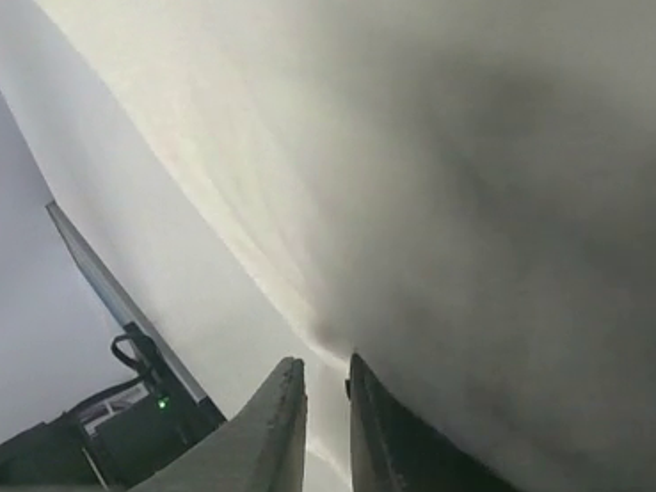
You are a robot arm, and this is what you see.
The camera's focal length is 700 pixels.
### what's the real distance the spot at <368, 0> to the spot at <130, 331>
Close to 19.3 inches.

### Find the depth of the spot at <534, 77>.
3.0 inches or so.

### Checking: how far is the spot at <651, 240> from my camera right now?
That's 3.0 inches.

